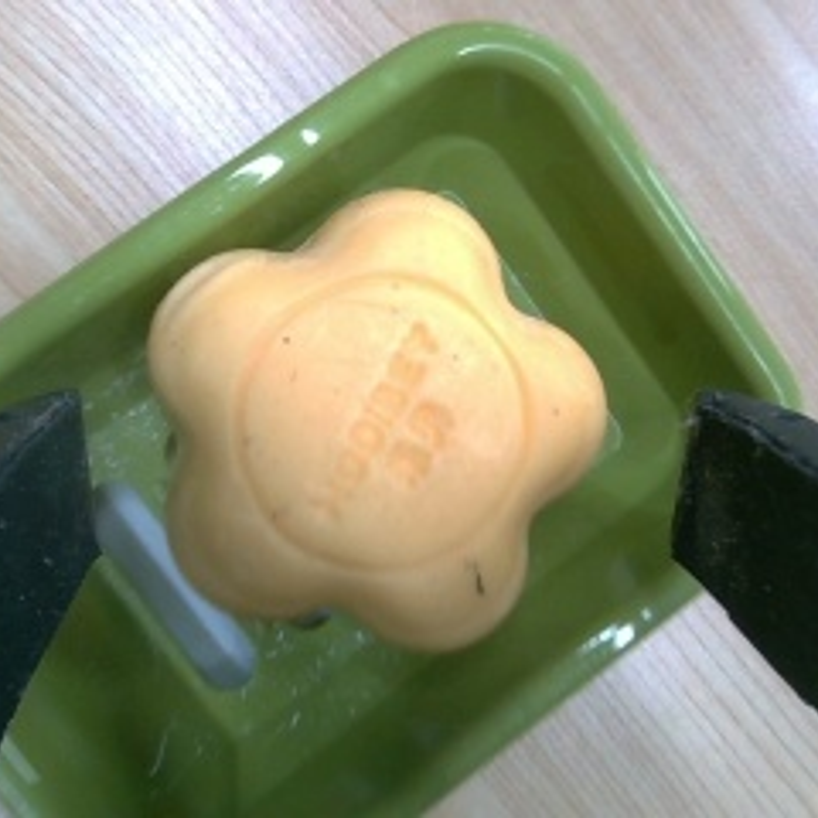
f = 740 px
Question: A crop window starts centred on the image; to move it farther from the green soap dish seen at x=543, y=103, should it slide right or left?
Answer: Left.

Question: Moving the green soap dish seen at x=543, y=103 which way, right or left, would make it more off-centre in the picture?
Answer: Right.

